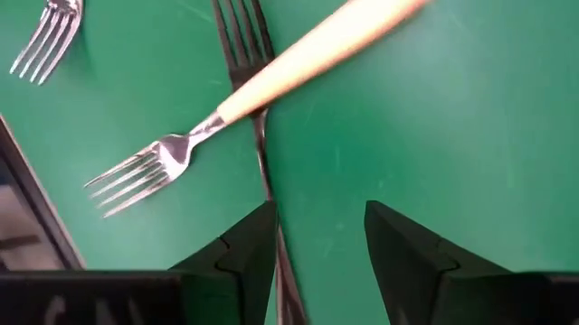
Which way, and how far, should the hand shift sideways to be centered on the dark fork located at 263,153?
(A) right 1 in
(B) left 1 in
B
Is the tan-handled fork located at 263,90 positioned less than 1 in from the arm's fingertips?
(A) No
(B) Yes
A
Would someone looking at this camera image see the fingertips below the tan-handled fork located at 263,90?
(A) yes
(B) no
A
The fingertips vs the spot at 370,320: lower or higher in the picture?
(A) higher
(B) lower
A
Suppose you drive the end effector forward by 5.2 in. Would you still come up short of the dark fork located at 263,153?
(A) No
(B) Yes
A
